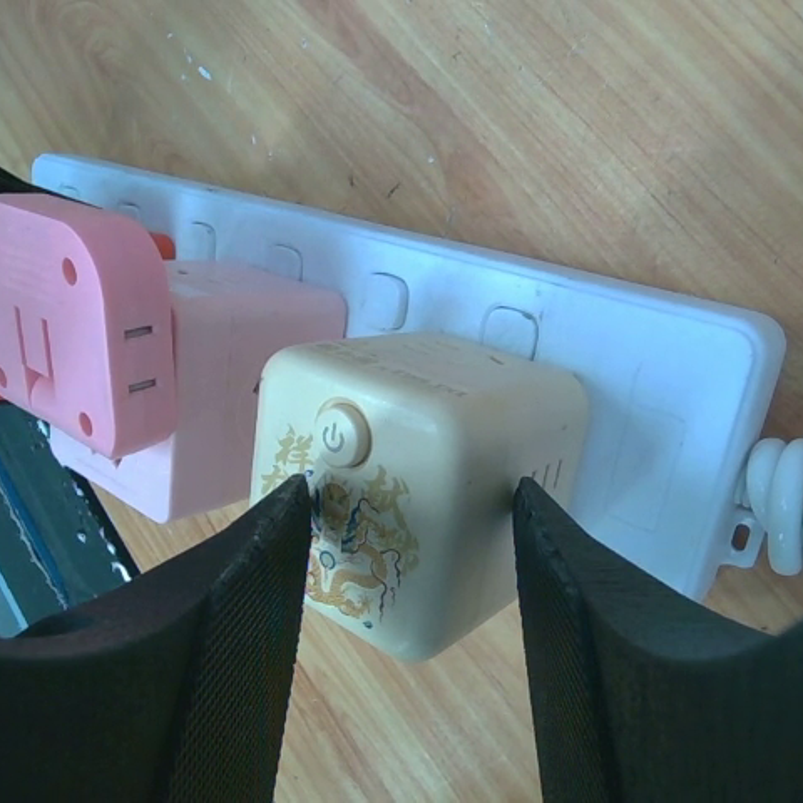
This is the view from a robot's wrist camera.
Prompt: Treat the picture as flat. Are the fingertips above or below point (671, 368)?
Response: Below.

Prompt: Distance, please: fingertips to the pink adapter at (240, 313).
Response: 6.7 cm.

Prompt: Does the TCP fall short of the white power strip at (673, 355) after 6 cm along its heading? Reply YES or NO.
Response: NO.

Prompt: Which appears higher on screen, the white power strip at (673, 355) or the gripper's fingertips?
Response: The white power strip at (673, 355).

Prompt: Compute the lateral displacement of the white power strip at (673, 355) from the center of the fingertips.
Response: Right 5.6 cm.

